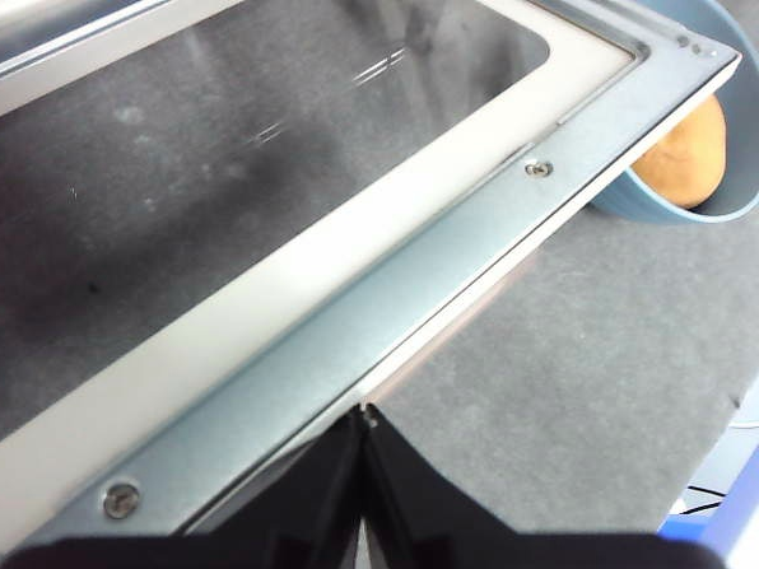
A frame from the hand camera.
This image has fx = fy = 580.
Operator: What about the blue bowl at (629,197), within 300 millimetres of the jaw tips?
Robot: yes
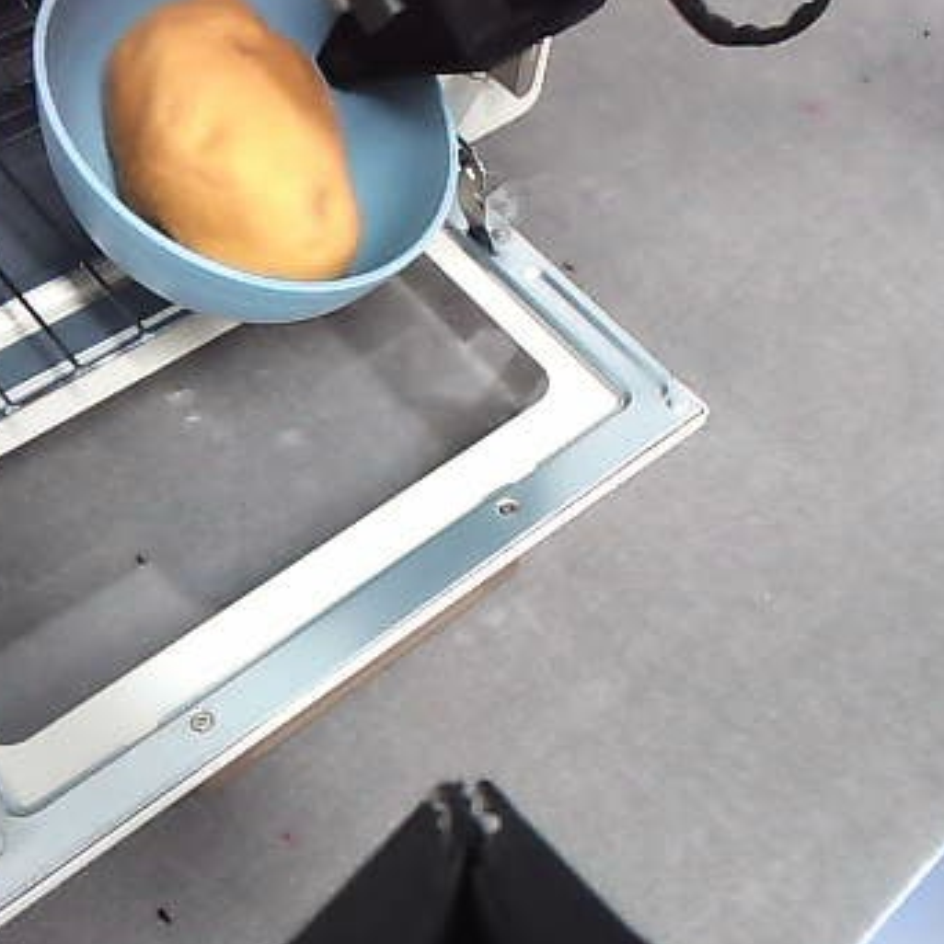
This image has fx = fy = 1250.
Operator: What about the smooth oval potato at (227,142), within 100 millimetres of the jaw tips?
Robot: no
